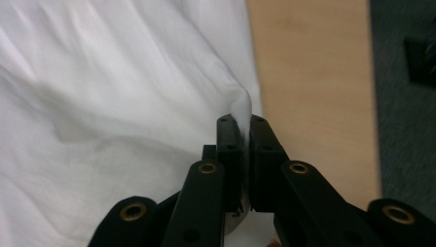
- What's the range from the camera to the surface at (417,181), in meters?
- Close to 0.914 meters.
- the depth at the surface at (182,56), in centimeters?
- Looks like 21.0 centimeters.
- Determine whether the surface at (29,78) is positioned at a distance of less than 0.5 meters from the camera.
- yes
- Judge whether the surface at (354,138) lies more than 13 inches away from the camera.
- no
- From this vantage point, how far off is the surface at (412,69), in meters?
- Its depth is about 1.159 meters.
